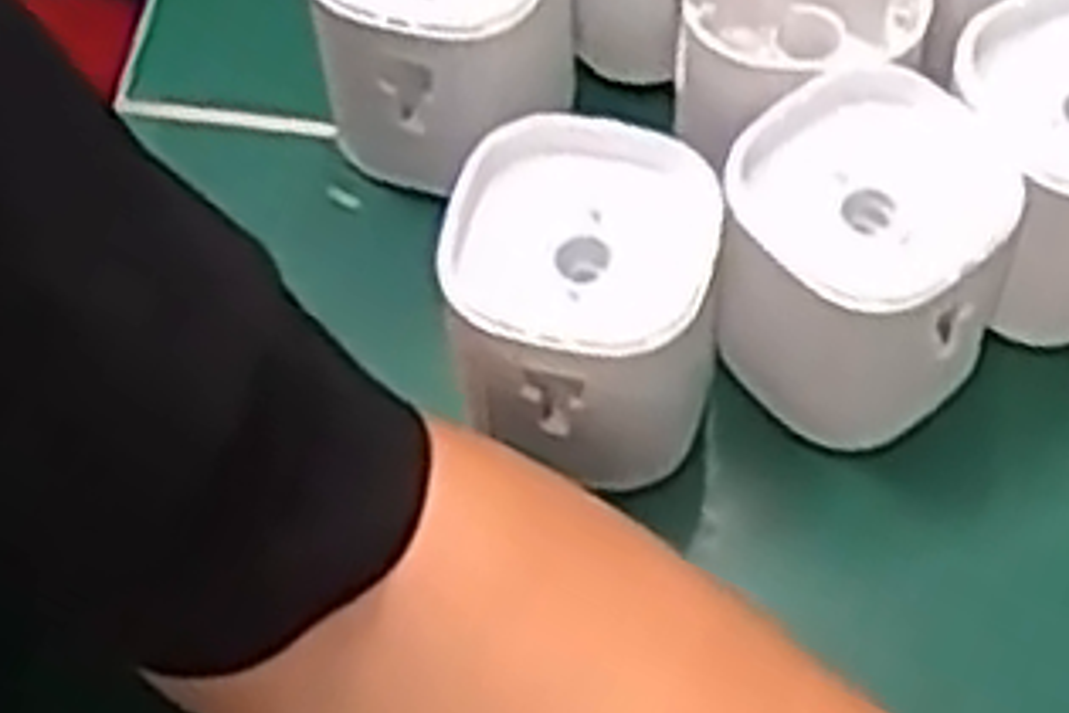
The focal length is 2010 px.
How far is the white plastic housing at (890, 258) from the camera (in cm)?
44.2
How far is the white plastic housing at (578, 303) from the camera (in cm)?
43.3
